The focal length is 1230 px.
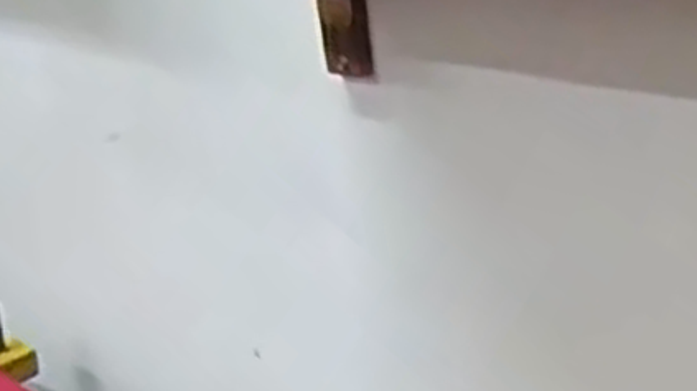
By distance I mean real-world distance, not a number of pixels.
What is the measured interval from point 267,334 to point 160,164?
0.262m

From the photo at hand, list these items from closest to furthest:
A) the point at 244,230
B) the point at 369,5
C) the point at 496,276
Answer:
the point at 369,5
the point at 496,276
the point at 244,230

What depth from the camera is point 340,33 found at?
1215mm

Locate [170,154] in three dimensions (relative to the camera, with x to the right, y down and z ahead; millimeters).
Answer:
(-224, -52, 1579)

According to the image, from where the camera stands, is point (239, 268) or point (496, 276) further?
point (239, 268)

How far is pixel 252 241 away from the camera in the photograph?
1.537 m

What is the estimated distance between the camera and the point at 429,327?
56.99 inches

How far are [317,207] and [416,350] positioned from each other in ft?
0.686

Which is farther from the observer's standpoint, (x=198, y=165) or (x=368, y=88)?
(x=198, y=165)

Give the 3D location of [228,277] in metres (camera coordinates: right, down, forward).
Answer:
(-0.150, 0.103, 1.568)

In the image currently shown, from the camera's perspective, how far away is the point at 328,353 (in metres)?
1.506

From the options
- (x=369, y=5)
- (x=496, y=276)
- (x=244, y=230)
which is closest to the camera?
(x=369, y=5)

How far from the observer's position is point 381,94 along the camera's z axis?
4.148 feet

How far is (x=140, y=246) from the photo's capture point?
1.674m

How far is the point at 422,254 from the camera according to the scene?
1.429 m

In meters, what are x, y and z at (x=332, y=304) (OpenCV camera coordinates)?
(-0.020, 0.131, 1.502)

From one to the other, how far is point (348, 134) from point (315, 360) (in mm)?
309

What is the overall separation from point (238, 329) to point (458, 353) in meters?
0.290

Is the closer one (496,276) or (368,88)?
(368,88)

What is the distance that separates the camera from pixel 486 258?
4.532ft

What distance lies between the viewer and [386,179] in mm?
1405

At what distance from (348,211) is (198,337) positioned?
0.281 m

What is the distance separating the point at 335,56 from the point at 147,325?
592mm
